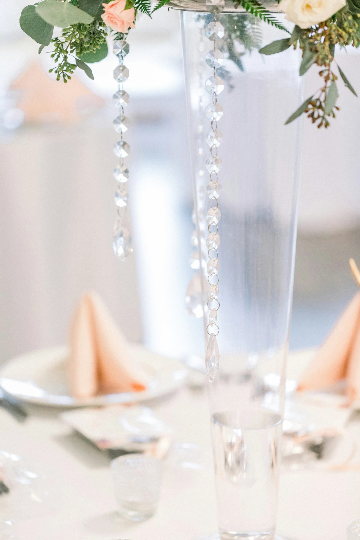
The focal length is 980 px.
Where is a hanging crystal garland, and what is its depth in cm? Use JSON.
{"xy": [198, 166], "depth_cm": 103.2}
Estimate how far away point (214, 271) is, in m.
1.013
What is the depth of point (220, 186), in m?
0.996
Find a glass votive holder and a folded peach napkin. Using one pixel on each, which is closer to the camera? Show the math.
Glass votive holder: at (137, 485), depth ≈ 111.1 cm
Folded peach napkin: at (99, 352), depth ≈ 147.9 cm
Depths: 111.1 < 147.9
Answer: glass votive holder
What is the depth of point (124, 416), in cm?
131.7
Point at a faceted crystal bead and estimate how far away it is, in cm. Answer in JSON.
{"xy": [212, 357], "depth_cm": 101.8}
